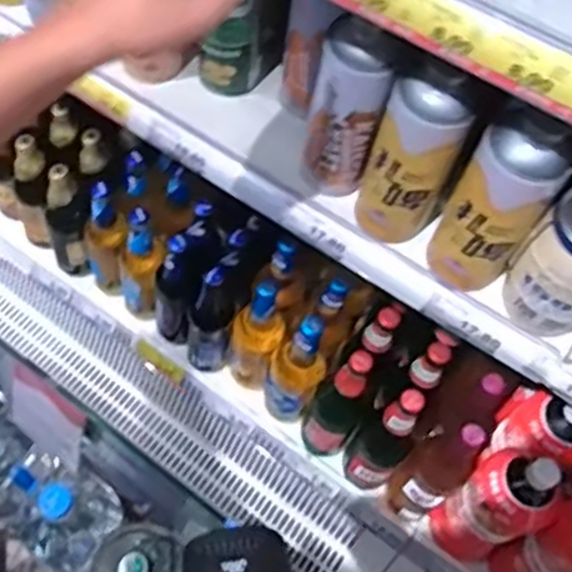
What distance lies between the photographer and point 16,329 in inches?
55.64

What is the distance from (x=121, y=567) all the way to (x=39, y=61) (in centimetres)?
98.2

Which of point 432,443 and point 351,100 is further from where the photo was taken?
point 432,443

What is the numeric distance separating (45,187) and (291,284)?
1.388 ft

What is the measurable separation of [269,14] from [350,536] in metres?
0.789

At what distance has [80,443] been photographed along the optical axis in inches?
48.97

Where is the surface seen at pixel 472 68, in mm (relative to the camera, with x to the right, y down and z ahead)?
(141, -168, 575)

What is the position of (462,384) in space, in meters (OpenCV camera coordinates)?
(0.237, 0.130, 1.076)

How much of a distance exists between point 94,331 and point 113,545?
345mm

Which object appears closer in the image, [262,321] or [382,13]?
[382,13]

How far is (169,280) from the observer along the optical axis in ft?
3.708

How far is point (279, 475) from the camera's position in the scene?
1.237 m

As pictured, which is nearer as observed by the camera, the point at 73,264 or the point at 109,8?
the point at 109,8

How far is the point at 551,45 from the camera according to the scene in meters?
0.541

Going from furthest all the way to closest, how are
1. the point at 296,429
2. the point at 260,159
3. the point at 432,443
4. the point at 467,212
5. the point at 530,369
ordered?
the point at 296,429 → the point at 432,443 → the point at 260,159 → the point at 530,369 → the point at 467,212

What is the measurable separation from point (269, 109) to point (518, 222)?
0.375 m

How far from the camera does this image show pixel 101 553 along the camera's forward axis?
127.1cm

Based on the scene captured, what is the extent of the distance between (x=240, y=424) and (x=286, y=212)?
0.459 meters

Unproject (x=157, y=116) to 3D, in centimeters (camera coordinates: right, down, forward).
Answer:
(-16.8, -22.1, 95.6)

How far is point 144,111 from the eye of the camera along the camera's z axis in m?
0.961

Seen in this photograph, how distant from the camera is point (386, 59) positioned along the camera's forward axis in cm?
70.8

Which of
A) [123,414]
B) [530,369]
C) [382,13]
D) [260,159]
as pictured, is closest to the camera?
[382,13]

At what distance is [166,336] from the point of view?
4.148 ft
